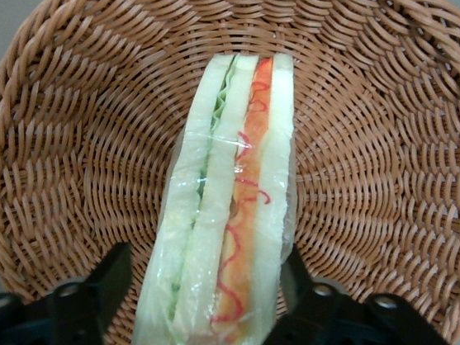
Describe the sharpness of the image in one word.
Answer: soft
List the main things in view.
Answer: wrapped sandwich, wicker basket, black gripper fingers
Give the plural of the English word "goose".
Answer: geese
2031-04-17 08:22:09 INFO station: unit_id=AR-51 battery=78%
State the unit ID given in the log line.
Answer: AR-51
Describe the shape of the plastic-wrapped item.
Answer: long and narrow
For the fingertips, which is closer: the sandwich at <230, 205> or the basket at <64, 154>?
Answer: the sandwich
